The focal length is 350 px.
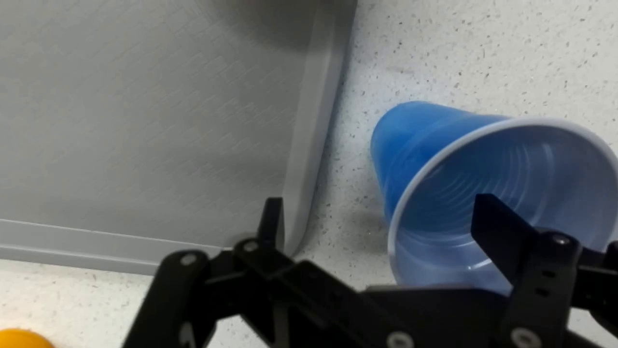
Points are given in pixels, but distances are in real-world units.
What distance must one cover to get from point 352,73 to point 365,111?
0.088 feet

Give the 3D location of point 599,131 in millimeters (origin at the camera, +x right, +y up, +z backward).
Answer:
(206, 28, -253)

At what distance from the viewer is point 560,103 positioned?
0.798 feet

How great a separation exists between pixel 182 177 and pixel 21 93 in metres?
0.105

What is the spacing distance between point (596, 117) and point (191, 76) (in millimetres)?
277

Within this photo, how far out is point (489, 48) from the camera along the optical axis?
0.745ft

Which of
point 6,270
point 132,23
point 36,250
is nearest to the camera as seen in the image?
point 132,23

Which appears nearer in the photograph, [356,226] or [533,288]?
[533,288]

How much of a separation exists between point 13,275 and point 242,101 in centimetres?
21.7

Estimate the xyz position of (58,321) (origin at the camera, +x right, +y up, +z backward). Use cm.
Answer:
(-20.0, -11.9, -27.8)

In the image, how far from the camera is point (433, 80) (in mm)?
232

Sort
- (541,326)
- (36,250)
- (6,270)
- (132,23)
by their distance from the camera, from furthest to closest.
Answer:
(6,270) → (36,250) → (132,23) → (541,326)

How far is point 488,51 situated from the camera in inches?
8.96

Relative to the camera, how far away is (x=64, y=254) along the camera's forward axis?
0.783ft

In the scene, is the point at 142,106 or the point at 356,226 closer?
the point at 142,106

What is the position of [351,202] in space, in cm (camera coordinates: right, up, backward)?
(2.9, -2.4, -26.0)

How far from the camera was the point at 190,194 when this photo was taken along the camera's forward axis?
0.245 meters

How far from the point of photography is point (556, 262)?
95 mm

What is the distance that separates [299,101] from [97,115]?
0.417 ft

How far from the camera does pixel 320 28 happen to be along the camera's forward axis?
0.691 ft

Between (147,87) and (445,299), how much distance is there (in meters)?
0.204

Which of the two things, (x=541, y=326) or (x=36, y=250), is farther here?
(x=36, y=250)

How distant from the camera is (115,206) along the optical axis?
0.245 meters
